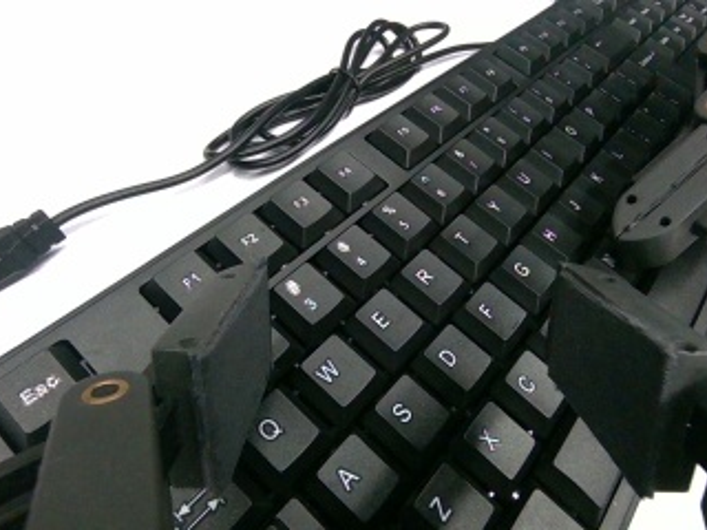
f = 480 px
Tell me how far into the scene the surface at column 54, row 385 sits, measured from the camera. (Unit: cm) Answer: 10.1 cm
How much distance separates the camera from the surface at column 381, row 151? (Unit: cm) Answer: 16.2 cm
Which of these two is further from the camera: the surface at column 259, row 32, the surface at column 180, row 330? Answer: the surface at column 259, row 32
